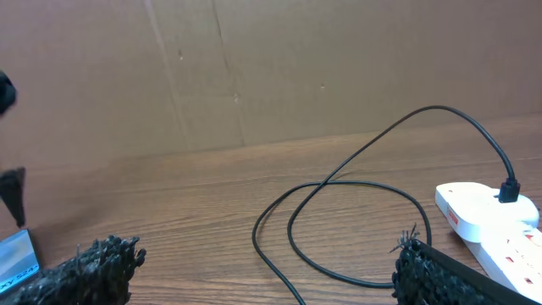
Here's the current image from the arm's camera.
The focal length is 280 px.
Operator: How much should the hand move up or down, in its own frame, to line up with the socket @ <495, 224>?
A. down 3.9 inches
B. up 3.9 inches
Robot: A. down 3.9 inches
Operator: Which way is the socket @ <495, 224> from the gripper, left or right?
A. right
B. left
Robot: A. right
